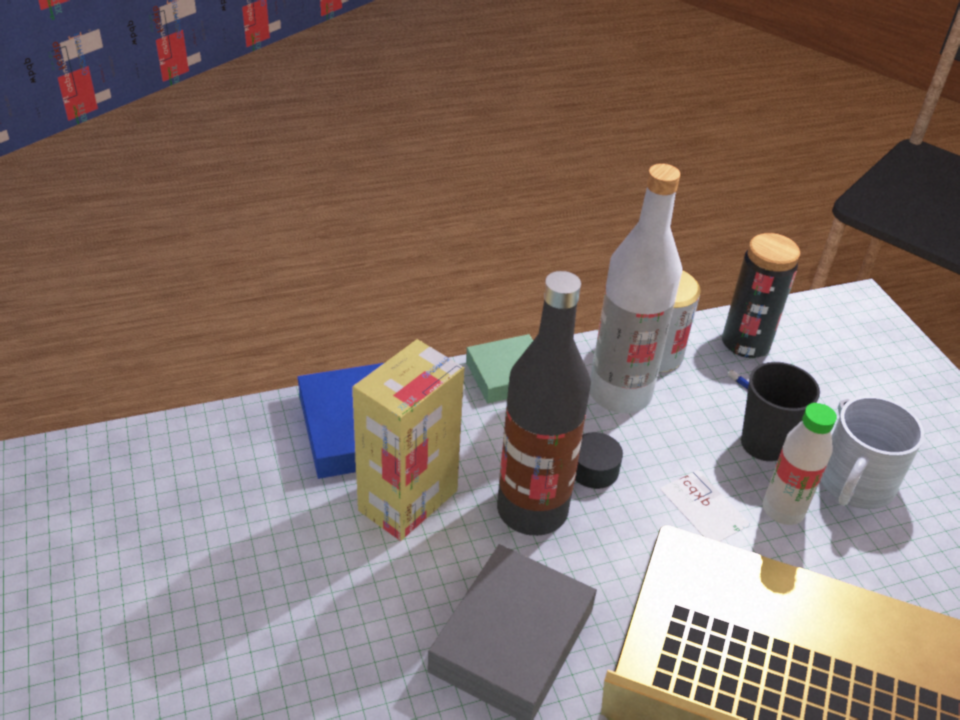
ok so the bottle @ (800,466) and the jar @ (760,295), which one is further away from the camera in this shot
the jar
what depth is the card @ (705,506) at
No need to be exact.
110cm
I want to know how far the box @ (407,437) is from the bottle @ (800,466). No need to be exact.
39cm
